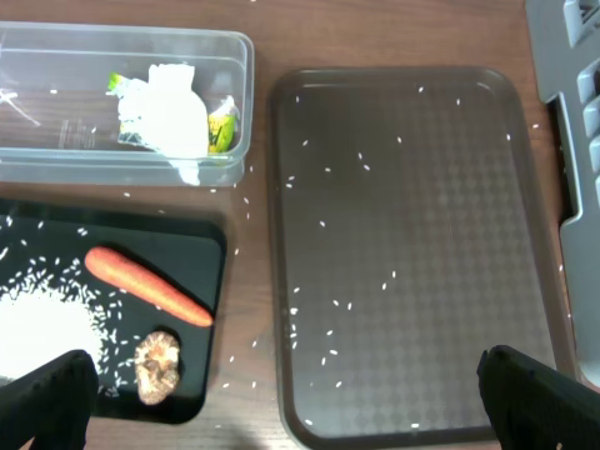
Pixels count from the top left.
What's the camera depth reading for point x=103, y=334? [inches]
around 15.6 inches

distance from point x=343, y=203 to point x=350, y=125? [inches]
around 3.7 inches

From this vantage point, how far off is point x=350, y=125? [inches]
around 18.6 inches

